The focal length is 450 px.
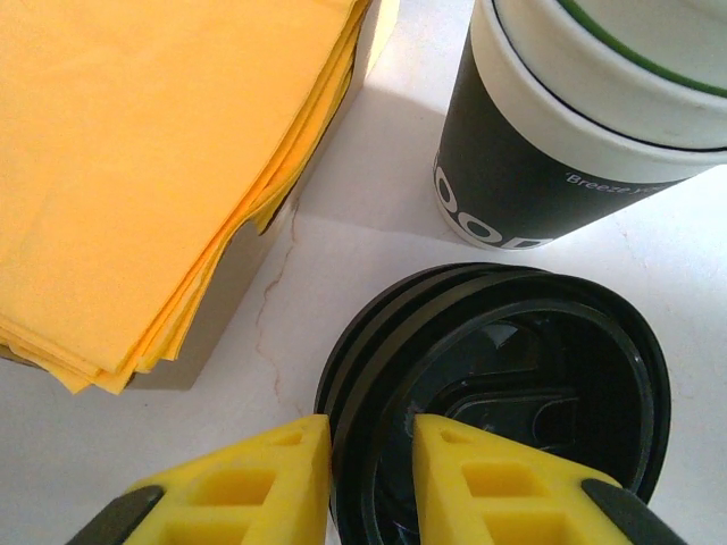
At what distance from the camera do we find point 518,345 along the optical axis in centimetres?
11.9

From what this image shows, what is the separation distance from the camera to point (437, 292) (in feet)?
0.352

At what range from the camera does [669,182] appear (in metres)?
0.111

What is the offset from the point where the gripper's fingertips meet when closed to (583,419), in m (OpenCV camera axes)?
(0.057, 0.005, 0.026)

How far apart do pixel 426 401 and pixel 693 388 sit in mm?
151

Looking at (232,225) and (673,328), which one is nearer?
(232,225)

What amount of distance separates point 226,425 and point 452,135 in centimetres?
13.8

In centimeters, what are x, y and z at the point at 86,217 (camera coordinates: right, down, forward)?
(-8.4, -1.7, 13.5)

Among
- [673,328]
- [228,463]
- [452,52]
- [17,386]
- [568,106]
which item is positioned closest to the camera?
[228,463]

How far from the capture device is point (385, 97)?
21.7cm

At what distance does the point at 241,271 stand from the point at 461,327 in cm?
9.8

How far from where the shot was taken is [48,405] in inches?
6.73

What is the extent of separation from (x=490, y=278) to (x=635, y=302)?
0.137 m

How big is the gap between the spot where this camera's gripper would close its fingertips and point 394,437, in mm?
17

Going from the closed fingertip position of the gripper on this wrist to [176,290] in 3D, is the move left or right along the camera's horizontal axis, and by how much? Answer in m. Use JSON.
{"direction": "left", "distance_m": 0.055}

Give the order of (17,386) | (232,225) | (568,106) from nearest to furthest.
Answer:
(568,106)
(232,225)
(17,386)

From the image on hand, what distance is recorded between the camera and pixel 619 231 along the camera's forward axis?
0.684 ft

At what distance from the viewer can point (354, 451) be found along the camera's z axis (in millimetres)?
92

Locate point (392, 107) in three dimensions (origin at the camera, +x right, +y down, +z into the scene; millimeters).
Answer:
(14, -80, 215)

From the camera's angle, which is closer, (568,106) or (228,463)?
(228,463)

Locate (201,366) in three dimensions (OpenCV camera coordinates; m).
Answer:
(-0.064, 0.037, 0.176)

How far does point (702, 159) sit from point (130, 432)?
0.199 m

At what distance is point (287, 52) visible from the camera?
156mm

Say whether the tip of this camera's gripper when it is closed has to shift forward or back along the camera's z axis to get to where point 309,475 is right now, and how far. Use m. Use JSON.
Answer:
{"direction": "back", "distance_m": 0.025}

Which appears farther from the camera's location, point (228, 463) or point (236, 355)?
point (236, 355)

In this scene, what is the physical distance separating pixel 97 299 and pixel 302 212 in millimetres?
94

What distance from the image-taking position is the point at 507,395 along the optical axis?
117mm
